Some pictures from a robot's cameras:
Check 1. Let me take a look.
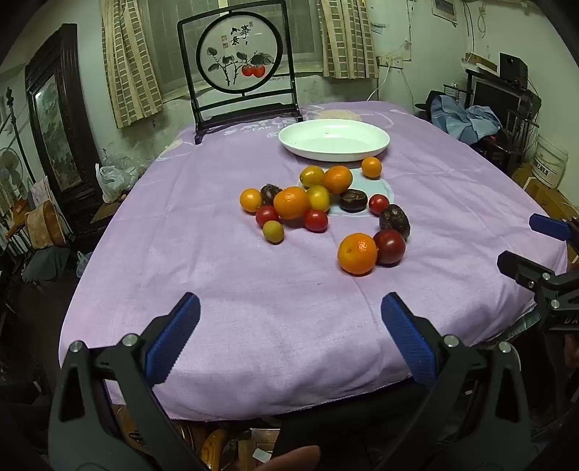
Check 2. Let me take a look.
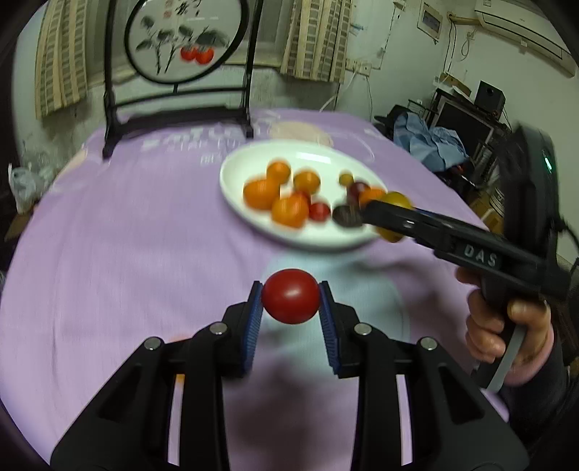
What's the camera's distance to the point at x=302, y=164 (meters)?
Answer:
0.390m
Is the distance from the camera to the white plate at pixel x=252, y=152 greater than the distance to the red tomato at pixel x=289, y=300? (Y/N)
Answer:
Y
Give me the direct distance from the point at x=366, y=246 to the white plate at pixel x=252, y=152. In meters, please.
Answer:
0.235m
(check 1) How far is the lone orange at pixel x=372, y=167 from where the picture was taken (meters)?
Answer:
0.352m
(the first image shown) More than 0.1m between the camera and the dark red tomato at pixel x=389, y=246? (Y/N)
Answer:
Y
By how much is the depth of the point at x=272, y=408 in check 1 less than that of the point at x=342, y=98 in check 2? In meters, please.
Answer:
0.977m
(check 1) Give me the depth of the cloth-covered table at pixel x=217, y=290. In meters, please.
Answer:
0.225m
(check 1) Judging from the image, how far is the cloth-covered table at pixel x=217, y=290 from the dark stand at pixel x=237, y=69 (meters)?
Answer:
0.682m
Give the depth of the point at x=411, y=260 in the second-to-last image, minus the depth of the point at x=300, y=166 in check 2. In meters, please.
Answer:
-0.163m
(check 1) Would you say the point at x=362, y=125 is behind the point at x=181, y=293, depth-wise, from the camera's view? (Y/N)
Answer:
Y
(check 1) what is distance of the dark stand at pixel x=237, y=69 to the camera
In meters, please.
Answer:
0.566m
